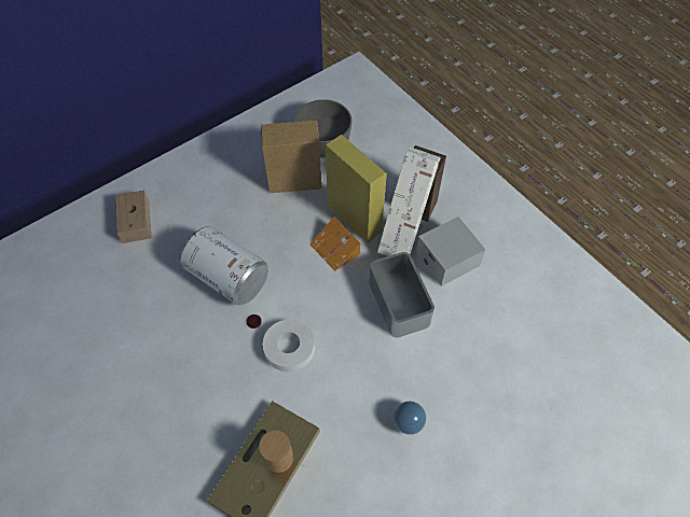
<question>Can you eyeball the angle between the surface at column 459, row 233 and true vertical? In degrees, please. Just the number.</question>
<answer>90</answer>
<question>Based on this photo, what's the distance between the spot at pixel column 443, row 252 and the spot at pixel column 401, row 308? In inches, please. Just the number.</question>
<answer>4.0</answer>
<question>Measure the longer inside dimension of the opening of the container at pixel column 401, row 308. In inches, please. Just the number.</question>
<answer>3.8</answer>
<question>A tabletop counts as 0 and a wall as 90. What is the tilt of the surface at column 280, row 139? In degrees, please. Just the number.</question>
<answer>2</answer>
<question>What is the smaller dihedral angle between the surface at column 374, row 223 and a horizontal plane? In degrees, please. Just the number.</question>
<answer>90</answer>
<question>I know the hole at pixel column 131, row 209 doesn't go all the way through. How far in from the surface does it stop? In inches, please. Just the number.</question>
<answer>0.5</answer>
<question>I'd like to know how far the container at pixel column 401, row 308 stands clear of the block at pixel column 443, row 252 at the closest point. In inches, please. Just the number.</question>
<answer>1.2</answer>
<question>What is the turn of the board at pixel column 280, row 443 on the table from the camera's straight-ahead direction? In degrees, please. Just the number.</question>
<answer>30</answer>
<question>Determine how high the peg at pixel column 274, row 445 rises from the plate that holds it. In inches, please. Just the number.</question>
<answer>2.2</answer>
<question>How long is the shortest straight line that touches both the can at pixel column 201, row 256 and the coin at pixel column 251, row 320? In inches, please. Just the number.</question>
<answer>0.7</answer>
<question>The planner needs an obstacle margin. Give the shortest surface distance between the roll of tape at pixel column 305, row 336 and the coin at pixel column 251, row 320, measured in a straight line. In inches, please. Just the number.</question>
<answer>0.8</answer>
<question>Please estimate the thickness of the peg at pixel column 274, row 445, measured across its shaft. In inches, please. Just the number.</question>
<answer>1.4</answer>
